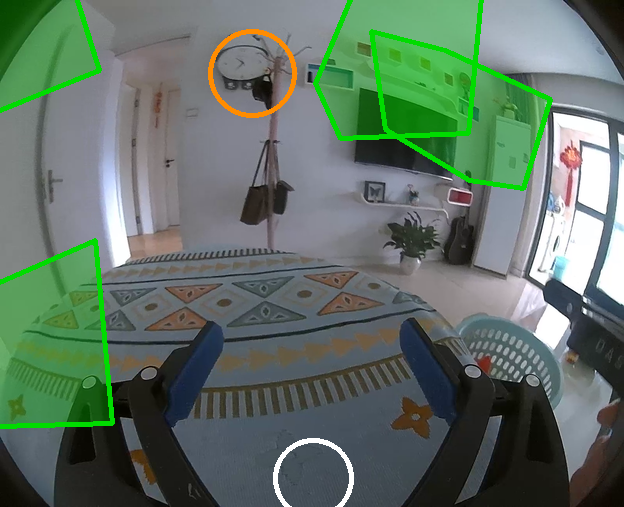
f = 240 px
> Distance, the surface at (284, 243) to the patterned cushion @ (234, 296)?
1.595 m
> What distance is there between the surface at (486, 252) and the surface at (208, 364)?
2.783 m
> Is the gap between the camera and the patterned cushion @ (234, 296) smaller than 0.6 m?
yes
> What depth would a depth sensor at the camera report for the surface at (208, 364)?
0.086 m
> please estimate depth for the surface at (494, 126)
1.683 m
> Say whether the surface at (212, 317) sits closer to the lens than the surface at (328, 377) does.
no
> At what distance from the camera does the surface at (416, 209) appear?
2.008 m
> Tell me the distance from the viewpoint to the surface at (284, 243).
1.880 m
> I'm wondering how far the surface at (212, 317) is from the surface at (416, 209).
2.111 m
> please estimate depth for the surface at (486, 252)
2.100 m
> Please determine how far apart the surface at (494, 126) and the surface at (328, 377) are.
2.838 m
